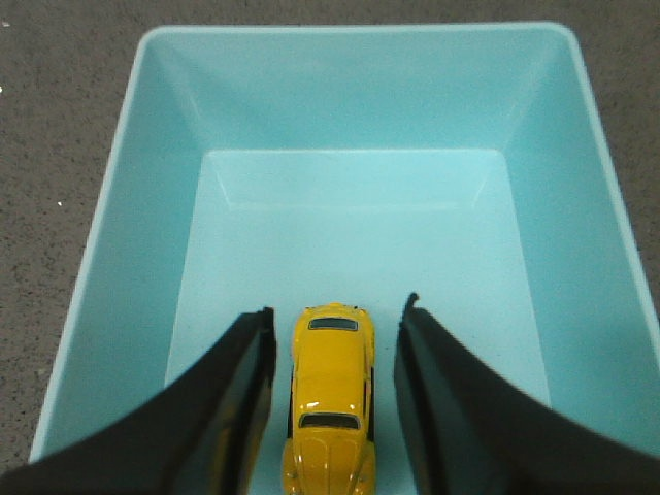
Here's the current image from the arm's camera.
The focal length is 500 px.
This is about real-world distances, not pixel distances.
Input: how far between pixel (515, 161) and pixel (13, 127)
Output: 37.5 cm
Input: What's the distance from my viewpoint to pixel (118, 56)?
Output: 42.5 cm
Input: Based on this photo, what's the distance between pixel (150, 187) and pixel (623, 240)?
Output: 23.2 cm
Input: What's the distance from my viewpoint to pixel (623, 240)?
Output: 22.7 cm
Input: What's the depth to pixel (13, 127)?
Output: 39.2 cm
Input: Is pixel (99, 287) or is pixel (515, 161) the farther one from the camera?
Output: pixel (515, 161)
